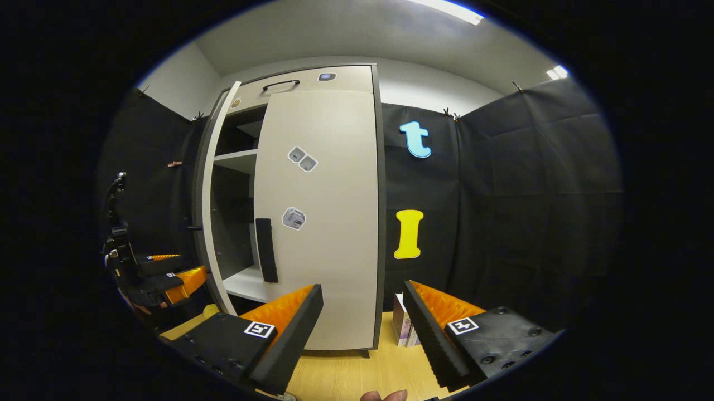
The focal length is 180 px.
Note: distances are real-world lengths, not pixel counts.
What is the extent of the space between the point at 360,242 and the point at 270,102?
0.456m

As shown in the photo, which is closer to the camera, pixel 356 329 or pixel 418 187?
pixel 356 329

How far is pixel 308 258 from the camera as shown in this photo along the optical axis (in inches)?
13.43

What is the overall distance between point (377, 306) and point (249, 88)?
0.782 metres

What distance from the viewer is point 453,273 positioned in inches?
40.06

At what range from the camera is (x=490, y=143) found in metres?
0.774

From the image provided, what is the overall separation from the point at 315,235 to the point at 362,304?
0.211 meters

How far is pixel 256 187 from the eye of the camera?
34.2 centimetres

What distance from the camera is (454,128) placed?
1074 millimetres

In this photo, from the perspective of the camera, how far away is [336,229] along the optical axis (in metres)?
0.346

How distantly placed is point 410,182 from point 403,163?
136 mm

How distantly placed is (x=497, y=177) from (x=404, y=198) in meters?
0.575

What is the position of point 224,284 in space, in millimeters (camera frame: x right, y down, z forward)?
(-412, 281, 384)

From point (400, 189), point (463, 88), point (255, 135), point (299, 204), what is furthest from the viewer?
point (463, 88)

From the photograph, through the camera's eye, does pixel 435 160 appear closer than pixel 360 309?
No

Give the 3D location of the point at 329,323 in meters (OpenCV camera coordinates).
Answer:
(-0.068, 0.331, 0.343)

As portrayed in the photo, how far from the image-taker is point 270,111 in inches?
14.00

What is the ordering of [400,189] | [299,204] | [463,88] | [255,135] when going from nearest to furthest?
[299,204] → [255,135] → [400,189] → [463,88]

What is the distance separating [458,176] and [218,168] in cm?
128.2

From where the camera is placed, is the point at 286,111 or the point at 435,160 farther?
the point at 435,160

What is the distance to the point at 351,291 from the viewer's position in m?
0.346

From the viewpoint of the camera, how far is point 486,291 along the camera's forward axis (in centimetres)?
70.2

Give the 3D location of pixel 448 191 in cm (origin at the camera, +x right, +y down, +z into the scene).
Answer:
(57.8, -9.8, 103.9)
